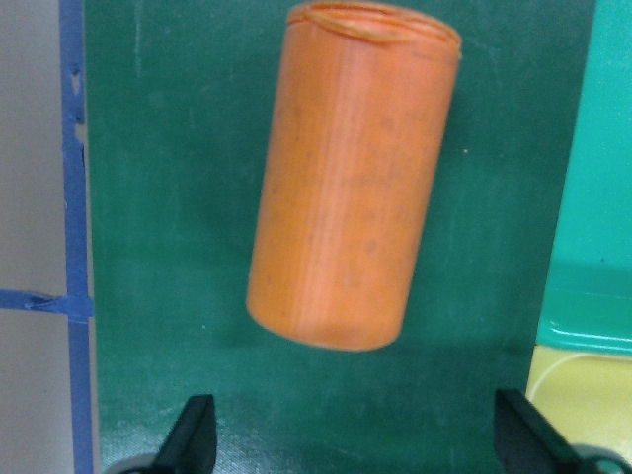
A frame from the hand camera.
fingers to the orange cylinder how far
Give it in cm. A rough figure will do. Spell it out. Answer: Eight centimetres
